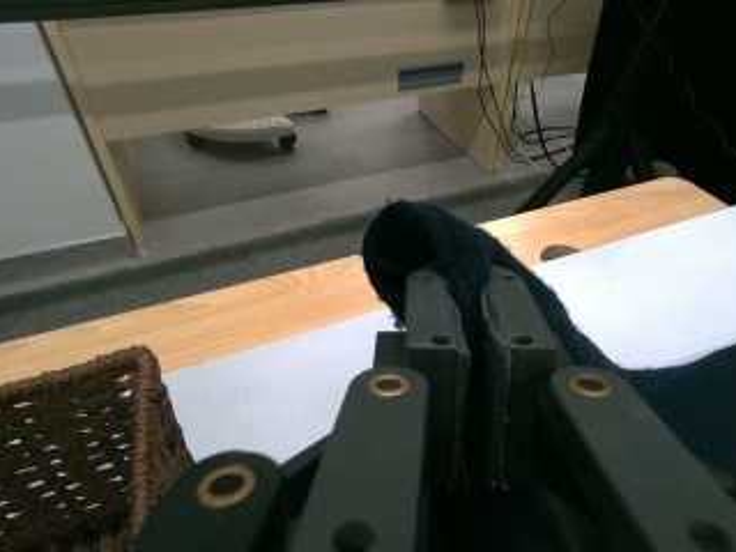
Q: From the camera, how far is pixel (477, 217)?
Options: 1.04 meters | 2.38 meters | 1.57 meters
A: 1.57 meters
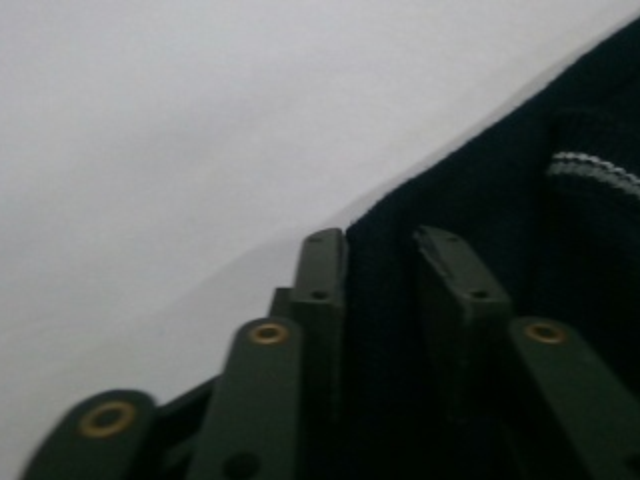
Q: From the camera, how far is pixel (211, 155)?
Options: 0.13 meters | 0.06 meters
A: 0.13 meters
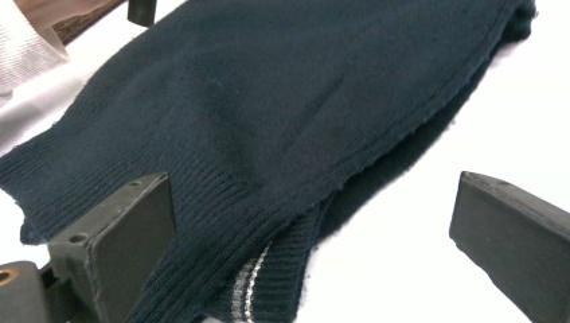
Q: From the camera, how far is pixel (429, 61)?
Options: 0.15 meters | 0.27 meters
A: 0.15 meters
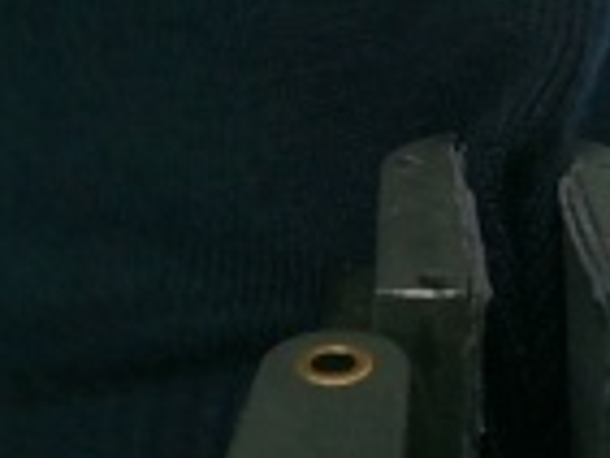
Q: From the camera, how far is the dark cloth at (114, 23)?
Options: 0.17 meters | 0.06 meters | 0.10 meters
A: 0.17 meters
